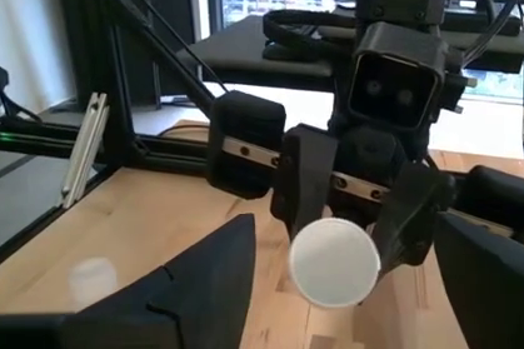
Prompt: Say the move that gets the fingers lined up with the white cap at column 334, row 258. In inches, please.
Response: left: 0.2 in, down: 0.5 in

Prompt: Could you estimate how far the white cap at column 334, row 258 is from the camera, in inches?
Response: around 4.6 in

